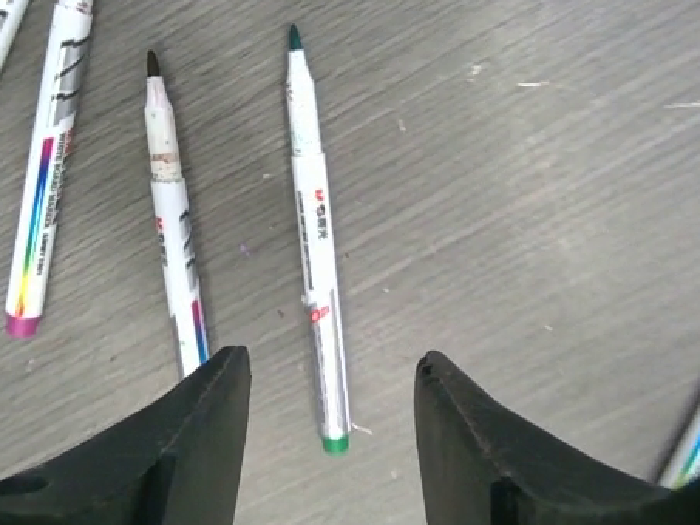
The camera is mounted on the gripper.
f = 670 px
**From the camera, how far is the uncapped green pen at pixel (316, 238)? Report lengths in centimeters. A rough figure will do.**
Close to 21cm.

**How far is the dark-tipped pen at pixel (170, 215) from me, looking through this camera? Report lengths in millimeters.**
Maybe 197mm.

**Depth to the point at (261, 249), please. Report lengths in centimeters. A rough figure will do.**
21cm from the camera.

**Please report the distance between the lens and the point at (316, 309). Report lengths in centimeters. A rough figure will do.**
That's 21cm.

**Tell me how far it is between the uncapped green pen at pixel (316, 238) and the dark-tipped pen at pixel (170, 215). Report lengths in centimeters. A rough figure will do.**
About 4cm apart.

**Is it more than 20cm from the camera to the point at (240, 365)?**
no

